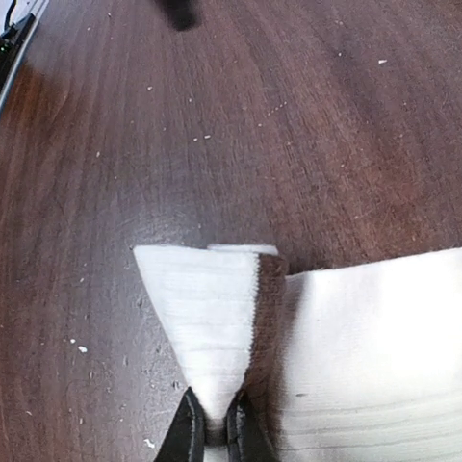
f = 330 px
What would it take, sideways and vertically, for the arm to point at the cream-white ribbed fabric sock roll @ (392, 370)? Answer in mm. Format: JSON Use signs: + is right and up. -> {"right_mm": 55, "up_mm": 12}
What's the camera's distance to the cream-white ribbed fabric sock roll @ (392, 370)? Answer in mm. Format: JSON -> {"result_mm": 85}
